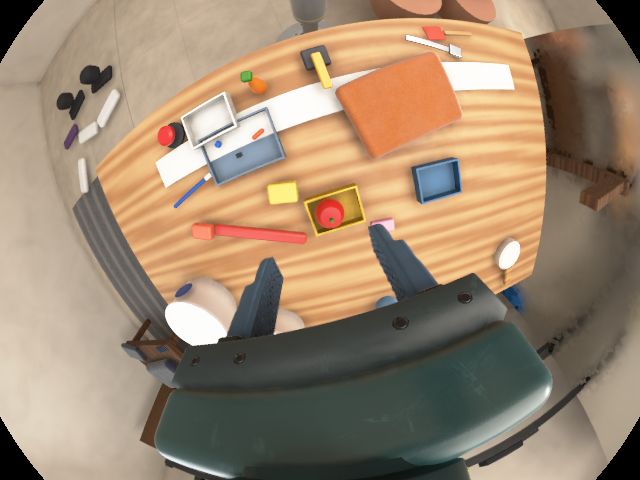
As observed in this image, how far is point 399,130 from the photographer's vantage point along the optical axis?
363mm

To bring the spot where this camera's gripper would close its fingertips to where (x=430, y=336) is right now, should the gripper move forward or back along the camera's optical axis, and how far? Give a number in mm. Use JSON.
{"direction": "back", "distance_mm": 105}

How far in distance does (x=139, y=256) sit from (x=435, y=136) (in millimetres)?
862

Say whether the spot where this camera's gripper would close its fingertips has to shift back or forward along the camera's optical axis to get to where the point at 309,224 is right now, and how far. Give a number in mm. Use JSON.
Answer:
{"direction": "forward", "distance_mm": 333}

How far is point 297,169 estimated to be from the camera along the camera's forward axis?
1.414ft

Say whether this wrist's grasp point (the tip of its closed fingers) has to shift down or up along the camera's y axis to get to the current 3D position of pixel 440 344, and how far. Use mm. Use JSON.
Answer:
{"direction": "down", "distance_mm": 16}

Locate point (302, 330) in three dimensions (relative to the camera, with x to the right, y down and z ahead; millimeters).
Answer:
(-5, 28, 65)

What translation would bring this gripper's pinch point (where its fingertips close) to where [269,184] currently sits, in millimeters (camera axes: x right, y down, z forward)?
(-103, -120, 269)

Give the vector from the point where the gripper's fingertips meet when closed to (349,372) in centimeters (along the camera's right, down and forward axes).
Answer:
(0.5, 2.3, -10.5)

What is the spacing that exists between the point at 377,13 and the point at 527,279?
74.36 inches

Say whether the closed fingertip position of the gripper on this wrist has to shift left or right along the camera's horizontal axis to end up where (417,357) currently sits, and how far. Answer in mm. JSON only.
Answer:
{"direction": "right", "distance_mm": 21}

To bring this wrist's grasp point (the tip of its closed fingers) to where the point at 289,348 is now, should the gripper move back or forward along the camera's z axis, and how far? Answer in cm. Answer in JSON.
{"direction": "back", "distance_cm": 9.3}

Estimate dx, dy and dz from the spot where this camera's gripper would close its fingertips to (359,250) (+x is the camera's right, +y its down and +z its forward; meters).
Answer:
(0.091, 0.015, 0.363)

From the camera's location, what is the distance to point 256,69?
1.095 ft

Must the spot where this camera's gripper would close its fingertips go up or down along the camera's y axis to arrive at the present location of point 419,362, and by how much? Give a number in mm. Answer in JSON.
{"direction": "down", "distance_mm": 19}

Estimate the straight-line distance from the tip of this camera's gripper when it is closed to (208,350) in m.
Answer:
0.101

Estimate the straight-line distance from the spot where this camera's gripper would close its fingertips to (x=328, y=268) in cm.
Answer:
39.0

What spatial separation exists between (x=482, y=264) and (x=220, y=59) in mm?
1519

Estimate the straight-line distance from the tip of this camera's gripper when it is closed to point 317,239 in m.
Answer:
0.349

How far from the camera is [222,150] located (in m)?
0.399
